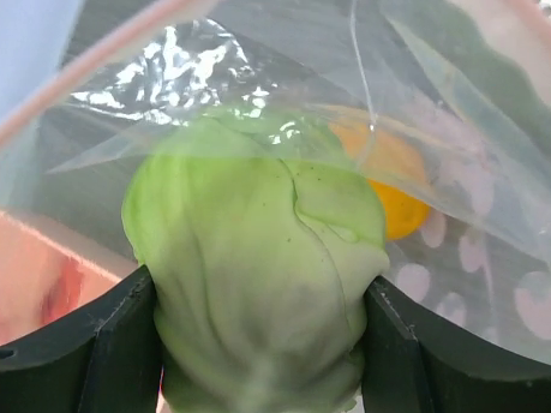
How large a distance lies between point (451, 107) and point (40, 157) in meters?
0.448

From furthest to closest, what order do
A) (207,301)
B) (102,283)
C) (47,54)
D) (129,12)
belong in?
(47,54), (129,12), (102,283), (207,301)

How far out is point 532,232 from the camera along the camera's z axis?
299 millimetres

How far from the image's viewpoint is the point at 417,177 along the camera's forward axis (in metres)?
0.323

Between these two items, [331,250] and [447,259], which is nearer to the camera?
[331,250]

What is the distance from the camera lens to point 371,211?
0.123 metres

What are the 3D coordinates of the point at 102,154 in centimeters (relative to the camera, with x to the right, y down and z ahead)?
(-18.2, -5.5, 49.3)

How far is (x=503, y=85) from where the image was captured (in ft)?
1.065

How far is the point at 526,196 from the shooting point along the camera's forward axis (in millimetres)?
304

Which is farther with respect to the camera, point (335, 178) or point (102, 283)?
point (102, 283)

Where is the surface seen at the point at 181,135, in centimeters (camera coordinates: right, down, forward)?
(-2.5, -1.9, 12.7)

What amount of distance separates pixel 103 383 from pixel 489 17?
345mm

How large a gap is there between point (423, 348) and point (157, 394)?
8.1 centimetres

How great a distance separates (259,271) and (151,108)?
39.6 centimetres

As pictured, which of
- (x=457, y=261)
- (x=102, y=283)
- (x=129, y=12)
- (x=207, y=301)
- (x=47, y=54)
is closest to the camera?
(x=207, y=301)

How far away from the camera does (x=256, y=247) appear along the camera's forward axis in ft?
0.356

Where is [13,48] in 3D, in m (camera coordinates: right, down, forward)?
(-0.319, -0.192, 0.571)

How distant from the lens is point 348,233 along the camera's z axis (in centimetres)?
11.5

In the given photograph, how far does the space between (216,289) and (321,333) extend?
0.087 feet

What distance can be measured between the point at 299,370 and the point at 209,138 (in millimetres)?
63

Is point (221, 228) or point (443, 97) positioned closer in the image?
point (221, 228)

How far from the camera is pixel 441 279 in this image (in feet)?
1.060

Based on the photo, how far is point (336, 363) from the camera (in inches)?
4.52
